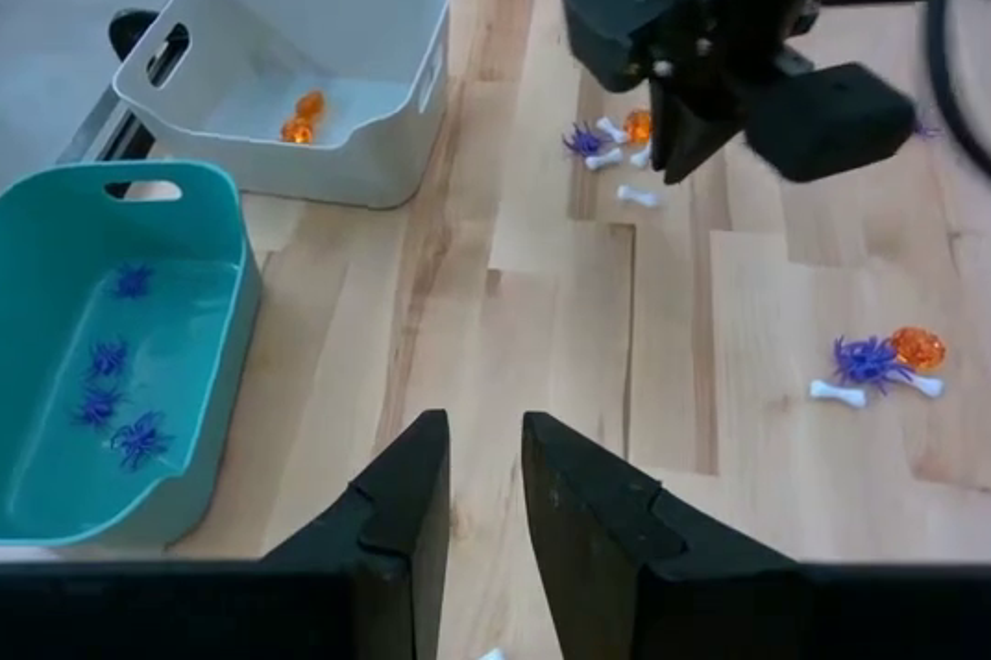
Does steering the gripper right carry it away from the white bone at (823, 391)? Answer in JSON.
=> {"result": false}
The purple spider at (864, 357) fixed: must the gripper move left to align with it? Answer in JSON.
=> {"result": false}
